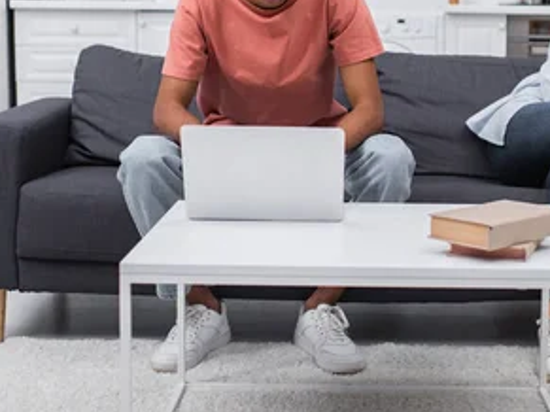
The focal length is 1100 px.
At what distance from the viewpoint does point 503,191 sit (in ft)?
7.78

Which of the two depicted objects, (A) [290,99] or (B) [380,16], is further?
(B) [380,16]

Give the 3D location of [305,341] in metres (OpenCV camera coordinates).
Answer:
(0.06, 0.28, 2.30)

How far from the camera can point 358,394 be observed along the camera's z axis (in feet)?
6.82

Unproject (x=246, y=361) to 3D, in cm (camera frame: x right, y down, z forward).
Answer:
(-6, 32, 228)

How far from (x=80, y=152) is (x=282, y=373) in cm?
83

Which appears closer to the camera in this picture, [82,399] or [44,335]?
[82,399]

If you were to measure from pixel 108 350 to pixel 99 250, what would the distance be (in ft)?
0.69

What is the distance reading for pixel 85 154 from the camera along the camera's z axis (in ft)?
8.82

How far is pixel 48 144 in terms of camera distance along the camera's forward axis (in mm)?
2547

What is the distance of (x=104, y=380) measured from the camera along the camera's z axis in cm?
217

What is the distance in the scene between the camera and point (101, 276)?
239cm

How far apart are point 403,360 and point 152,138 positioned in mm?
692

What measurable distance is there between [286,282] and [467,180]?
1130 millimetres

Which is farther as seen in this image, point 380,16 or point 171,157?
point 380,16

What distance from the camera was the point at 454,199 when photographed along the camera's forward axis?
2.39 m

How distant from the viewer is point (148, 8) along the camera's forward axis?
15.7 feet

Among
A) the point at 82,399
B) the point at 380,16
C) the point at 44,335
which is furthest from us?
the point at 380,16

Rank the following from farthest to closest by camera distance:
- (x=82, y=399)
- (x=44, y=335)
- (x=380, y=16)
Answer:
1. (x=380, y=16)
2. (x=44, y=335)
3. (x=82, y=399)

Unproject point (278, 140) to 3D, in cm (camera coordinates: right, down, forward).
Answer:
(1, -10, 168)

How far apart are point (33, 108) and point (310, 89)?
2.40 ft

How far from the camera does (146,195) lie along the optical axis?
223 centimetres

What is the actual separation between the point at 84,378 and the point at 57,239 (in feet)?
1.08
